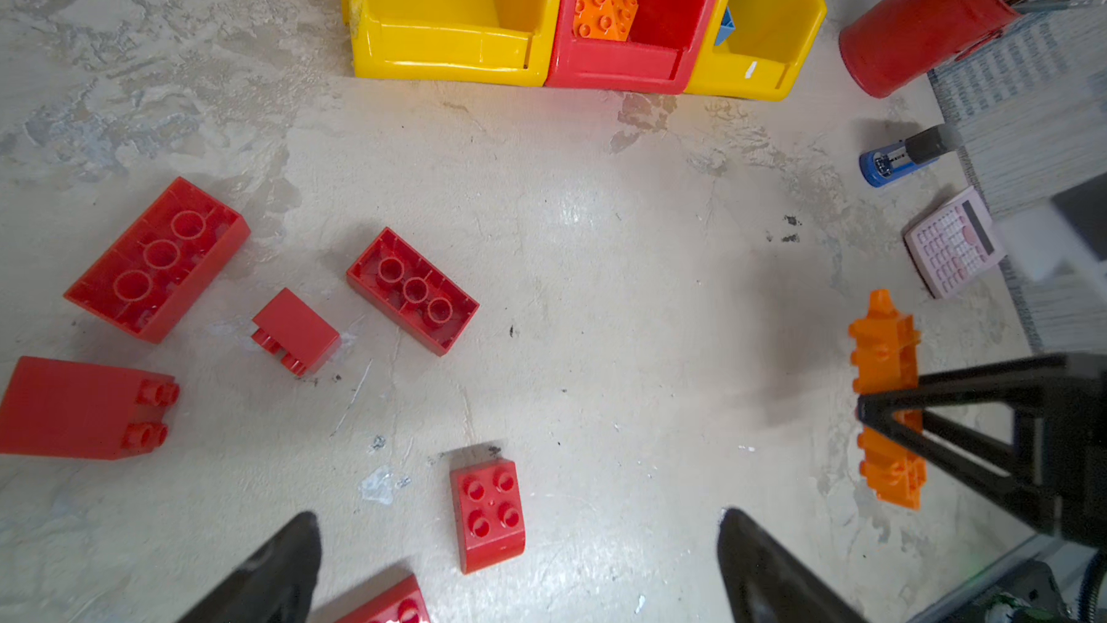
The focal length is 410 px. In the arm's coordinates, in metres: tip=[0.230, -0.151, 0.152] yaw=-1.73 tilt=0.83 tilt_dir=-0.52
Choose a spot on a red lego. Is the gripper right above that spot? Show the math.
Red lego: pixel (75, 410)
Going straight down, the gripper lands at: (419, 471)
Offset right in the image ≈ -0.133 m
Offset up in the image ≈ 0.027 m
Image right, in the arm's axes = (cos(yaw), sin(yaw)) = (cos(-1.73), sin(-1.73)) = (-0.159, -0.987)
Image up, in the arm's axes = (-sin(yaw), cos(yaw)) = (0.987, -0.159)
Move = offset right * image right + offset up * image up = -0.133 * (-0.159, -0.987) + 0.027 * (0.987, -0.159) = (0.048, 0.127) m
Goal = tip + move = (0.230, -0.151) + (0.048, 0.127) = (0.278, -0.024) m
Length of the move = sqrt(0.048^2 + 0.127^2) = 0.136 m
Lined up (within 0.02 m)? 0.136 >= 0.02, so no
